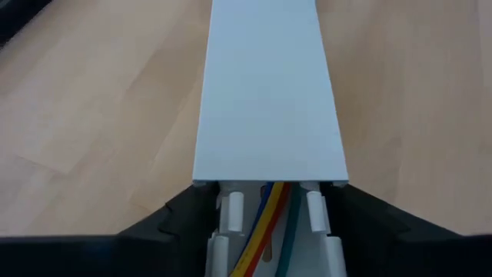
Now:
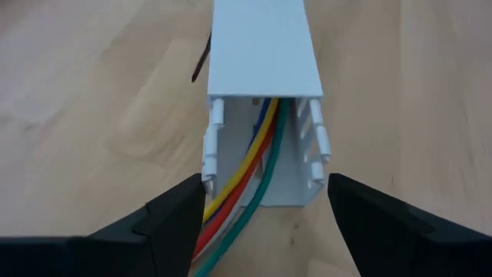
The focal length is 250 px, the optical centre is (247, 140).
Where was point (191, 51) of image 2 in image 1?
hidden
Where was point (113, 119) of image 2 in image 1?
[141, 168]
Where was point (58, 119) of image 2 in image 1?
[83, 167]
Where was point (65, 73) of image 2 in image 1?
[92, 110]
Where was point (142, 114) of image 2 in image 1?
[173, 161]
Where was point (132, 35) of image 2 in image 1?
[161, 62]
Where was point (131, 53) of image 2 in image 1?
[161, 84]
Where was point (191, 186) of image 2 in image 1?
on the gripper
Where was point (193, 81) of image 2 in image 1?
hidden
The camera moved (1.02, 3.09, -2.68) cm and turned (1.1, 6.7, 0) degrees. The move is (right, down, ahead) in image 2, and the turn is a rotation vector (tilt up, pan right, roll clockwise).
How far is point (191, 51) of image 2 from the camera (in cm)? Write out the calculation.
In image 1: hidden, so can't triangulate
Depth: about 18.6 cm
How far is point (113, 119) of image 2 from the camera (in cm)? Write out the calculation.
In image 1: (141, 168)
Lens distortion: small
With the camera's turn undone = (141, 168) rotated by (-1.1, -6.7, 0) degrees = (104, 175)
Disparity in y = 175 - 119 = 56 px
Pixels from centre = 175 - 140 = 35 px
Depth = (focal length * move down - pixels from centre * move ahead) / disparity = (250 * 3.09 - 35 * (-2.68)) / 56 = (772.5 - (-93.8)) / 56 = 866.3 / 56 = 15.5 cm
